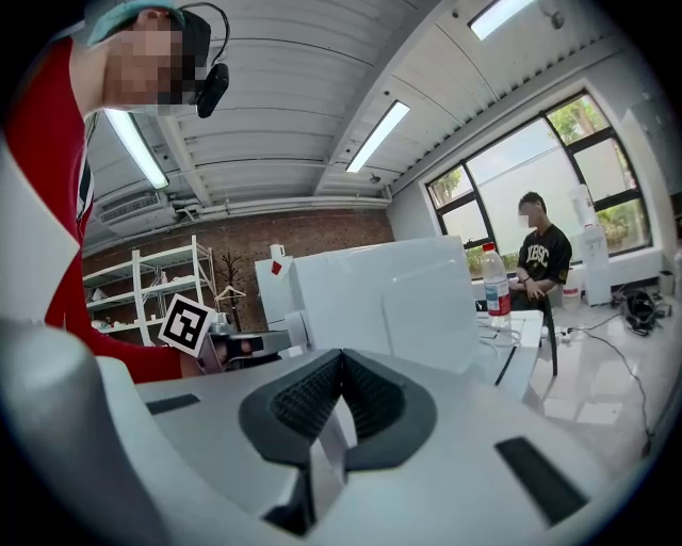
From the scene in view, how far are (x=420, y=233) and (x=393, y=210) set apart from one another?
90.8cm

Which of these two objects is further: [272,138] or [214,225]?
[214,225]

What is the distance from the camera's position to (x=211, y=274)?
210.0cm

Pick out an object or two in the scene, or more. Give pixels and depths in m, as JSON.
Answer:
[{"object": "microwave", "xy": [385, 300], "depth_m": 0.170}]

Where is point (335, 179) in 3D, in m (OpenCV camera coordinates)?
(-0.135, -1.722, 2.779)

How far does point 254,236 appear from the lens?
2550 mm

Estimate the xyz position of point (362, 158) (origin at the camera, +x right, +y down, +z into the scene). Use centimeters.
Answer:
(27.0, -149.0, 185.9)

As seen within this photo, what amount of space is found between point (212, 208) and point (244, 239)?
0.721 m

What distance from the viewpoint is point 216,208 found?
2006 mm

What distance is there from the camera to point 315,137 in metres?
1.718

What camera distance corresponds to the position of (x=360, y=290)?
160 millimetres

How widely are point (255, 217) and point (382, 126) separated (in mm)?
2412

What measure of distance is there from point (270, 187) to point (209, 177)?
100.0cm

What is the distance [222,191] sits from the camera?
83.84 inches

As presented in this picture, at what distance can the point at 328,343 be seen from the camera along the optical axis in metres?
0.138

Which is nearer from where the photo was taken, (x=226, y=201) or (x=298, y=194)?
(x=226, y=201)

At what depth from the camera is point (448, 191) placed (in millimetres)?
2575

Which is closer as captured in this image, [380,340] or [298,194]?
[380,340]
